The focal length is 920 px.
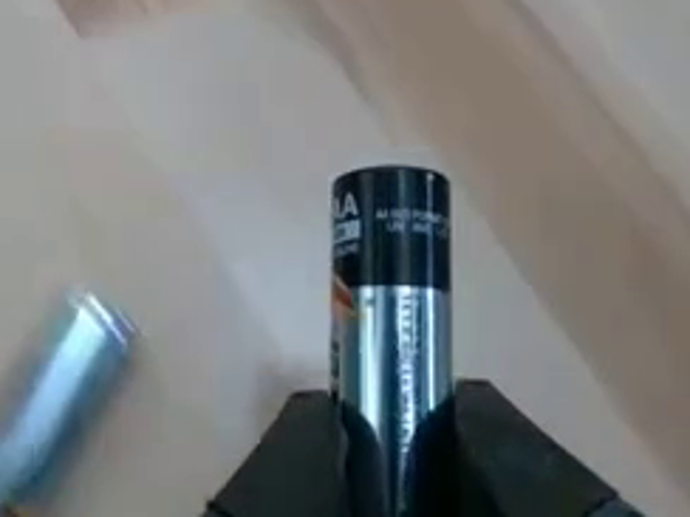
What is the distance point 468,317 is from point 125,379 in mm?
58

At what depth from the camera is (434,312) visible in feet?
0.315

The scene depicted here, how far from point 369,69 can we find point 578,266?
5.3 cm

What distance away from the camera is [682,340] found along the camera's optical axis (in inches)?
6.34

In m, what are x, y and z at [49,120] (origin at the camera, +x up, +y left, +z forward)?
(0.025, 0.053, 0.160)

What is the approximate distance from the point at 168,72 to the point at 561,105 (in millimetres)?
74

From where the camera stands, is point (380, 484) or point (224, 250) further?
point (224, 250)

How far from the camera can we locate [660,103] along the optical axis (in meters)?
0.180

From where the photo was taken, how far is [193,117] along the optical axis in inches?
6.47

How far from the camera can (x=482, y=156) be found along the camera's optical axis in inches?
6.68

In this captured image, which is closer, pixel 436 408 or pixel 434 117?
pixel 436 408

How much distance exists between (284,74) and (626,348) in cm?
7.8

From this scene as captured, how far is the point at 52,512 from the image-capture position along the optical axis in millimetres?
135

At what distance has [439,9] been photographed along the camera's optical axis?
18.1 cm

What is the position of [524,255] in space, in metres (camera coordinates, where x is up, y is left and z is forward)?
(0.000, -0.031, 0.163)

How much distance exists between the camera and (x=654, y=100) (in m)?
0.180
